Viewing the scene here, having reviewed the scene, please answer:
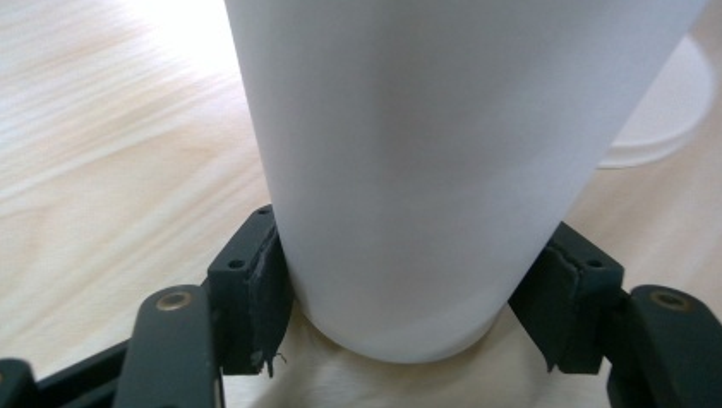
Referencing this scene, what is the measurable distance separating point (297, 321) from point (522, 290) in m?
0.053

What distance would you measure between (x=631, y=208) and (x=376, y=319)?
0.105 meters

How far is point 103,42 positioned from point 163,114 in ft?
0.200

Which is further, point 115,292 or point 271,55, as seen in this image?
point 115,292

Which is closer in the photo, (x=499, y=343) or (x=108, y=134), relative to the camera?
(x=499, y=343)

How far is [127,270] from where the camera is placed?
4.35 inches

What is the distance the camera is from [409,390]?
9.5cm

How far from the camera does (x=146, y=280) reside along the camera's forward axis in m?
0.109

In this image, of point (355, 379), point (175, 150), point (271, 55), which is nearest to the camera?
point (271, 55)

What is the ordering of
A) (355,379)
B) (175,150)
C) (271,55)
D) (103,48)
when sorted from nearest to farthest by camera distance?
1. (271,55)
2. (355,379)
3. (175,150)
4. (103,48)

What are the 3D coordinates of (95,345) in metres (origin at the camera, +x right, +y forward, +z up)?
(-0.071, 0.099, -0.038)

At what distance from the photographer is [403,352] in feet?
0.263

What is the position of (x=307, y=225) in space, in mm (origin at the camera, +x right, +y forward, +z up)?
(-9, 60, -3)

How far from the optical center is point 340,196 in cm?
5.2

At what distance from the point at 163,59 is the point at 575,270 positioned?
17.4 centimetres

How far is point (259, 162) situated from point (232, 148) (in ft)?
0.039

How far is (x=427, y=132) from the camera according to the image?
0.043 metres

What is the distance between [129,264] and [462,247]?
4.01 inches

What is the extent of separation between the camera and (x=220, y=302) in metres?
0.068

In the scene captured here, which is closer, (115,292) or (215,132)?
(115,292)

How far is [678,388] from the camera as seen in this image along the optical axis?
4.7cm

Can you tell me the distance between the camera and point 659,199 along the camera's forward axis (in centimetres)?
12.6

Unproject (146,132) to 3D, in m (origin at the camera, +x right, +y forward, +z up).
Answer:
(-0.080, 0.139, 0.027)
